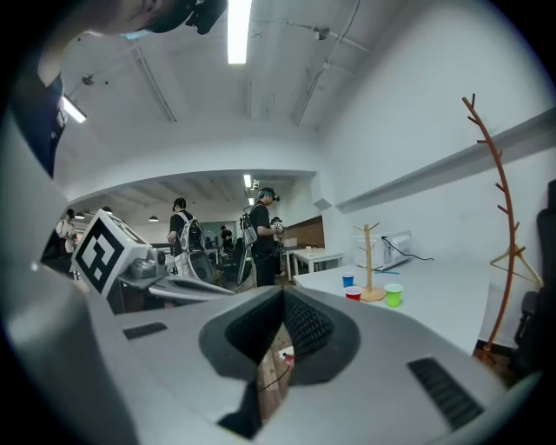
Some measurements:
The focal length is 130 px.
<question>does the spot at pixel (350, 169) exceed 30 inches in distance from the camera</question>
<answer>yes</answer>
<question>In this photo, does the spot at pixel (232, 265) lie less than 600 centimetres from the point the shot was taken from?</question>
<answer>yes</answer>
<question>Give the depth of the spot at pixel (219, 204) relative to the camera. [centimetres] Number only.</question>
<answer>548.6</answer>
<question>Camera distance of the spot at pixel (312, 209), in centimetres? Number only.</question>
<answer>296.7</answer>
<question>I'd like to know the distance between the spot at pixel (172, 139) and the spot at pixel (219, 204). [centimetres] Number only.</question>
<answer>398.3</answer>
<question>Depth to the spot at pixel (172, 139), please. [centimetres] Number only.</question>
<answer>167.7</answer>
